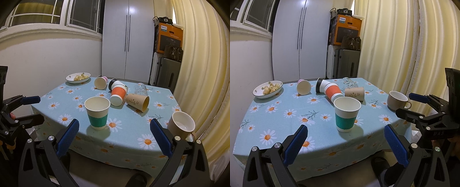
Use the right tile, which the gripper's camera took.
(1) Any idea how far pixel column 302, row 133 is from the floral tablecloth located at column 284, row 113, in m?
Solution: 0.291 m
(2) Okay, the beige mug located at column 397, row 100 versus the teal sleeve located at column 345, row 123: which one's closer to the camera?
Solution: the teal sleeve
(3) What is the depth value of the floral tablecloth located at column 284, row 113, in m?
Solution: 0.313 m
(4) How much more distant from the viewpoint is the black-and-white cup located at column 321, row 85 than the orange-sleeved cup located at column 334, row 92, in m?
Solution: 0.060 m
(5) Depth estimate for the pink cup located at column 303, row 87, please. Answer in m.
Solution: 0.441 m
